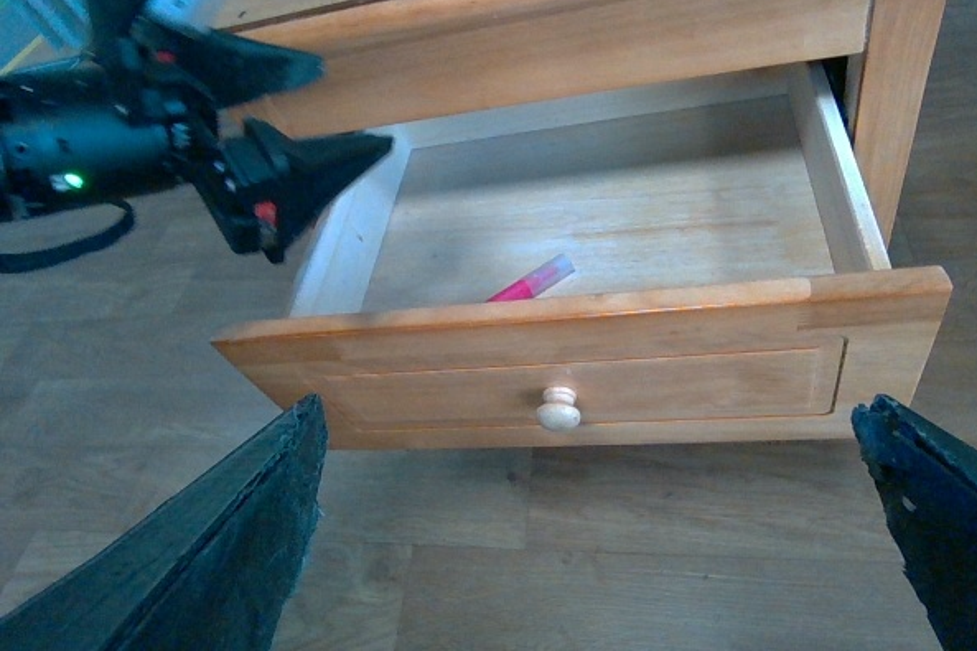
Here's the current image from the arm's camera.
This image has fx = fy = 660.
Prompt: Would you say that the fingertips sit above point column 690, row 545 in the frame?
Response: Yes.

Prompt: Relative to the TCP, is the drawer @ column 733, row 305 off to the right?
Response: yes

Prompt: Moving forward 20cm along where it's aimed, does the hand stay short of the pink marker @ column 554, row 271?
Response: yes

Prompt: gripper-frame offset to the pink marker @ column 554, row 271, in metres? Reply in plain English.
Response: The fingertips will meet the pink marker @ column 554, row 271 after a gripper-frame move of 0.009m to the right, 0.167m down and 0.323m forward.

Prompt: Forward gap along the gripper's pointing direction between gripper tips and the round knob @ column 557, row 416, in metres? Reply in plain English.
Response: The approach-axis offset between the TCP and the round knob @ column 557, row 416 is 0.183m.

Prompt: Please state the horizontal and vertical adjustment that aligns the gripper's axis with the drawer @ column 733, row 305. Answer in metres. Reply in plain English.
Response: Aligning the claw with the drawer @ column 733, row 305 in the gripper frame takes 0.082m to the right and 0.091m down.

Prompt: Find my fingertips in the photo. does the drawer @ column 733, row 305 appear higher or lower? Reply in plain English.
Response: The drawer @ column 733, row 305 is higher in the photo.

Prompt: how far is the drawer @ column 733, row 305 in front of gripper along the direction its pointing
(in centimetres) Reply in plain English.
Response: The gripper's remaining advance to be level with the drawer @ column 733, row 305 is 16.6cm.

